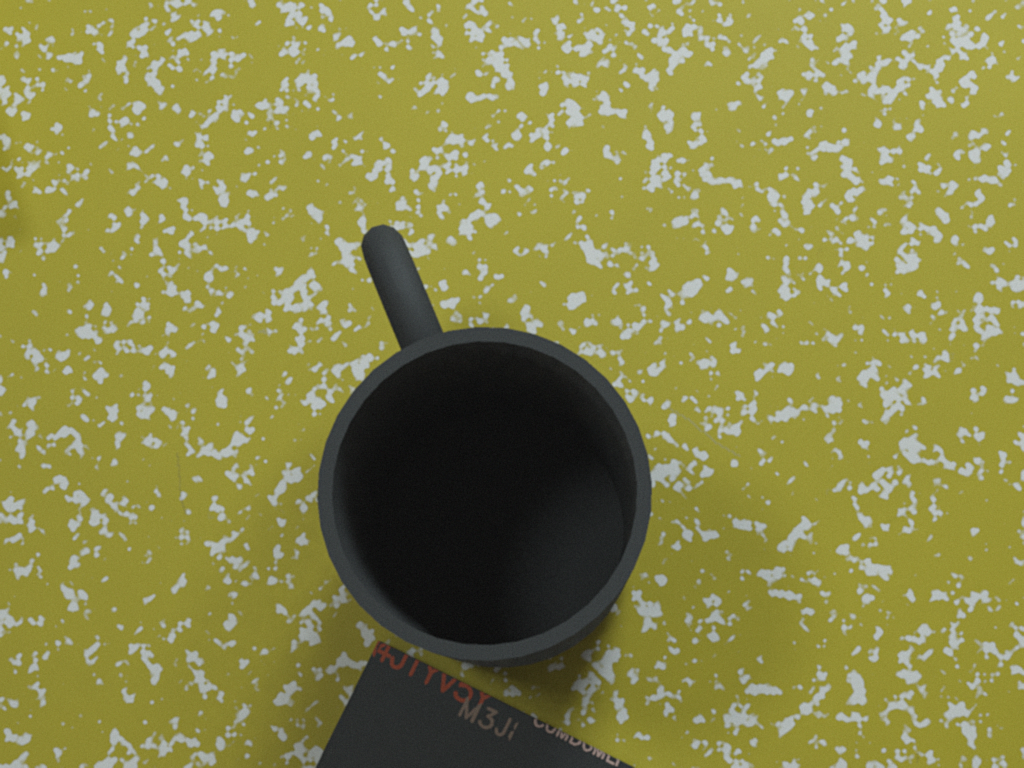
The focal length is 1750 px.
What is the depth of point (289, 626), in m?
0.441
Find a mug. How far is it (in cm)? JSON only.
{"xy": [480, 484], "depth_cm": 44.2}
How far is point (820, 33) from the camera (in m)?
0.464
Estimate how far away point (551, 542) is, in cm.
43.9
